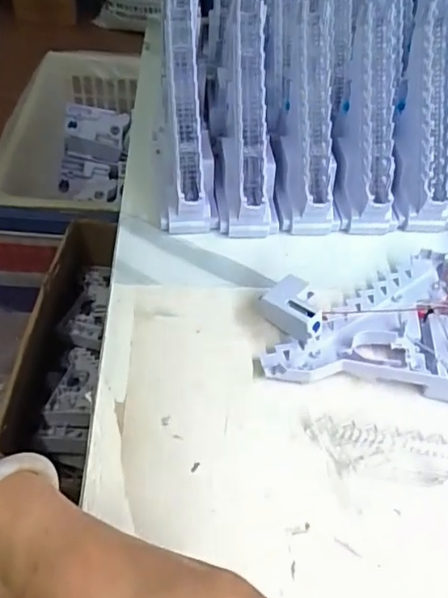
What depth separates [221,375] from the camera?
40.9 centimetres

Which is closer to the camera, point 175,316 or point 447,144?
point 175,316

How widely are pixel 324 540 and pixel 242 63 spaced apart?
0.37 metres

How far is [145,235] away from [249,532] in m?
0.26

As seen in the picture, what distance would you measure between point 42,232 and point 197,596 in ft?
2.81

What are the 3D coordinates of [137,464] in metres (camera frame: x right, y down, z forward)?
(-0.055, 0.104, 0.361)

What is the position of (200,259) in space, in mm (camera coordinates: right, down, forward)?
(-20, -34, 484)

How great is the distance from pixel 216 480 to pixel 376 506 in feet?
0.33

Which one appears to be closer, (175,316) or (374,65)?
(175,316)

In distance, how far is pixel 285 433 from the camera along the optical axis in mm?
386

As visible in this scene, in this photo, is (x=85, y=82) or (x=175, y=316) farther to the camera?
(x=85, y=82)

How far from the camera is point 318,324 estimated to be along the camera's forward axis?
41.6 cm

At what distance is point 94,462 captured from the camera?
0.36m

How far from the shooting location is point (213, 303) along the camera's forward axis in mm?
449

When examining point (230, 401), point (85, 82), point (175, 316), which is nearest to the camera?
point (230, 401)

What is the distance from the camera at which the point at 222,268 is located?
479mm

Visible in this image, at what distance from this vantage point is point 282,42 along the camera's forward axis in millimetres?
570

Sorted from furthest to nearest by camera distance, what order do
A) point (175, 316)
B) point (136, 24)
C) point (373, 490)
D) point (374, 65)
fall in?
point (136, 24) > point (374, 65) > point (175, 316) > point (373, 490)

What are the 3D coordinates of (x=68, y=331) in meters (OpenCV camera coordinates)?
(-0.252, 0.052, 0.912)

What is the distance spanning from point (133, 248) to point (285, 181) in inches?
6.12

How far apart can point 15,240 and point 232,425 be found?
74.6cm

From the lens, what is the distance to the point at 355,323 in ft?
1.42

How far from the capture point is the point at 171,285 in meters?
0.46
